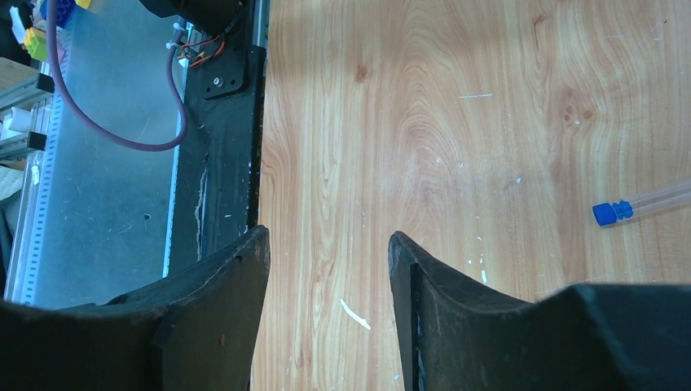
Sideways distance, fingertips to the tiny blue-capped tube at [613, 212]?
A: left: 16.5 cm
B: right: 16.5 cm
B
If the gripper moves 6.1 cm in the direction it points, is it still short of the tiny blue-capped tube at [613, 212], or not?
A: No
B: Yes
A
